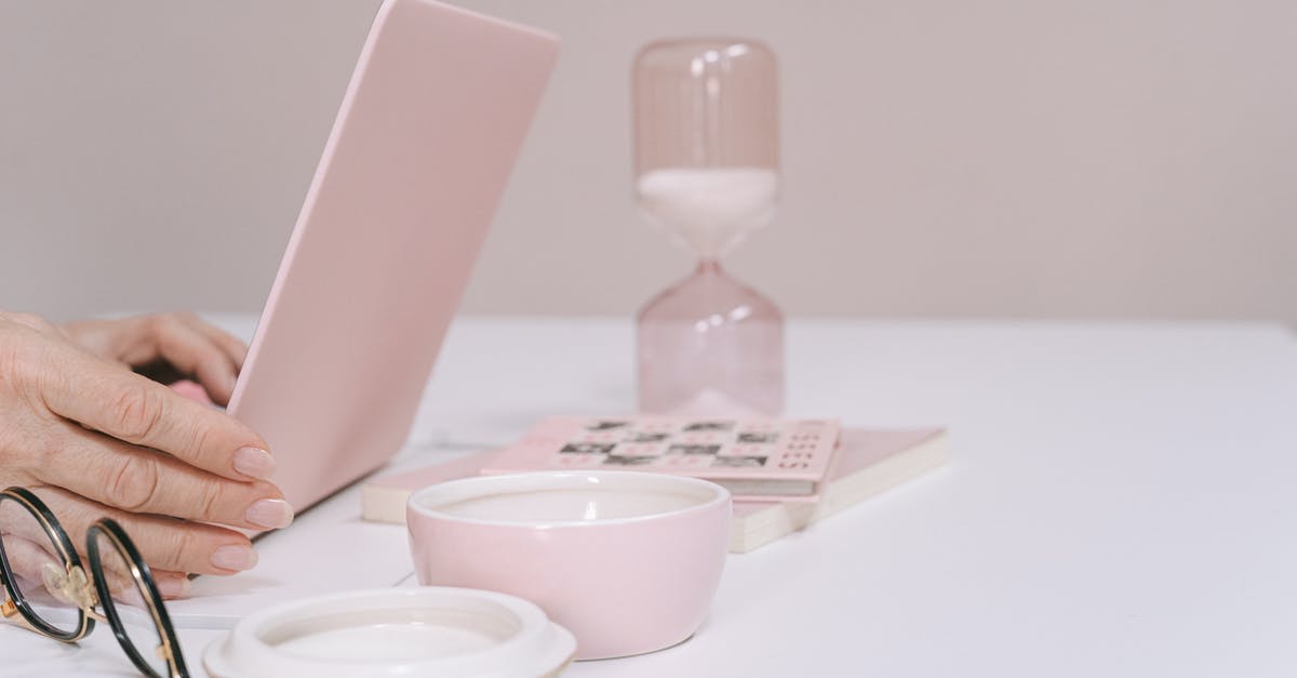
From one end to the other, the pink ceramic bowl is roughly 10.8 centimeters.
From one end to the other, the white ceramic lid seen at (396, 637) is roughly 11.3 centimeters.
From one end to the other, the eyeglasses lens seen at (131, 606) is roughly 5.1 centimeters.
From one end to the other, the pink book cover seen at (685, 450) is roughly 15.5 centimeters.
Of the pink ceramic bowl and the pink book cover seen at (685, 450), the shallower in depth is the pink ceramic bowl.
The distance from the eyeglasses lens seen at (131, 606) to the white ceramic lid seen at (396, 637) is 9.8 centimeters.
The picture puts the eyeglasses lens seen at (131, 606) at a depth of 71.4 centimeters.
